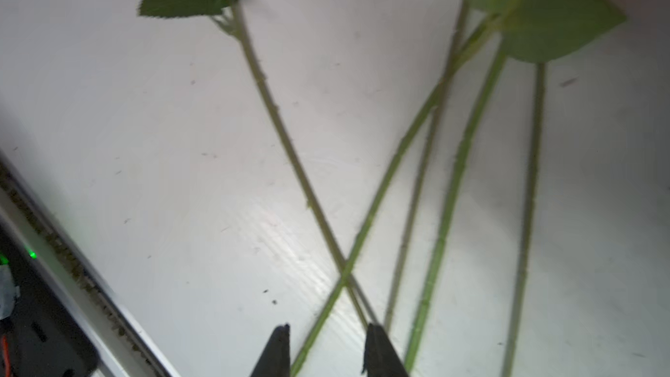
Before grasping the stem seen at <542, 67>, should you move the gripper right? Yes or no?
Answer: yes
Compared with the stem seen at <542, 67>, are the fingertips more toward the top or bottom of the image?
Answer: bottom
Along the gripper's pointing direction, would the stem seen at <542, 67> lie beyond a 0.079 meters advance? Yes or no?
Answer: yes
